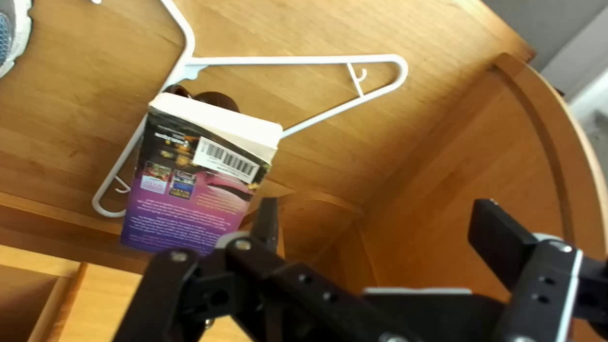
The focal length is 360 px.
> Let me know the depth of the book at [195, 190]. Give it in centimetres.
31.9 cm
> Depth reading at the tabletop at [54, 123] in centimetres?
38.6 cm
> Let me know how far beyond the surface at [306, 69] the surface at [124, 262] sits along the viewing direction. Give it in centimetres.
10.8 cm
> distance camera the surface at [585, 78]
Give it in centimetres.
38.3 cm
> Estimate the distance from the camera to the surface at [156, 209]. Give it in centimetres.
33.1 cm
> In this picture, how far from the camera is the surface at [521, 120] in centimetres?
35.6 cm
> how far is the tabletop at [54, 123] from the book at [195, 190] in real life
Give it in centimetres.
19.6 cm
